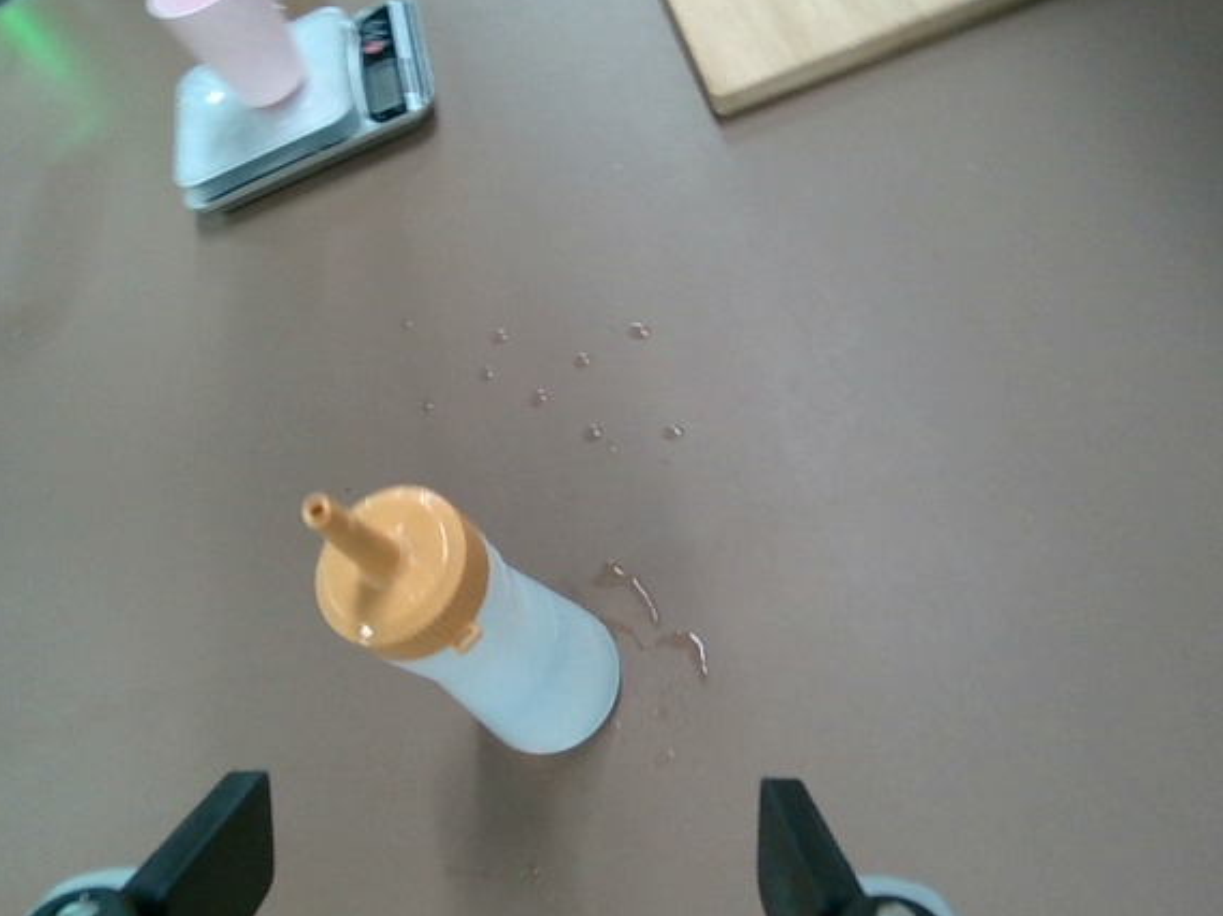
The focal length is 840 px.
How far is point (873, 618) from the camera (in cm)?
36.5
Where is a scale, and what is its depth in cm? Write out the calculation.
Pixel: (364, 95)
Opposite edges: (176, 153), (424, 43)
Apparent size = sqrt((424 - 176)^2 + (153 - 43)^2) = 271 px
Real size ≈ 20.3 cm
Depth = focal length * real size / apparent size = 840 * 20.3 / 271 = 62.9 cm
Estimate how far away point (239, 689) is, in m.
0.445
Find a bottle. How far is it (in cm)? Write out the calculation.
Pixel: (411, 583)
Opposite edges: (414, 672), (495, 548)
Apparent size = sqrt((495 - 414)^2 + (672 - 548)^2) = 148 px
Real size ≈ 4.8 cm
Depth = focal length * real size / apparent size = 840 * 4.8 / 148 = 27.2 cm
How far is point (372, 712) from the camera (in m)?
0.417
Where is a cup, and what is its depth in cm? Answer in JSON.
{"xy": [224, 20], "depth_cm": 53.7}
